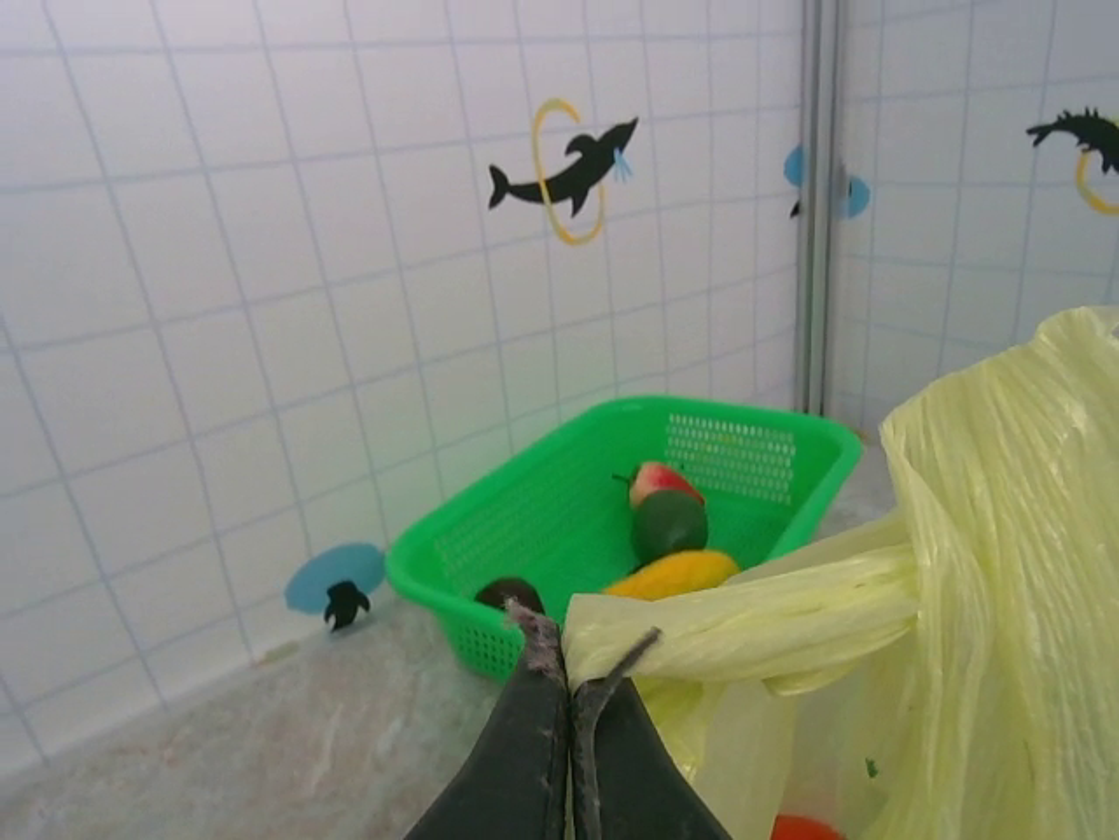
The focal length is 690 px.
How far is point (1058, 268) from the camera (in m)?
0.646
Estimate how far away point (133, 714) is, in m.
0.522
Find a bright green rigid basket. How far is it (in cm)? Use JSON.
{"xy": [546, 520], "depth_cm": 62.9}
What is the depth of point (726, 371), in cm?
82.6
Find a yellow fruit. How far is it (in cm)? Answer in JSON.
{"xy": [682, 573], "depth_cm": 51.4}
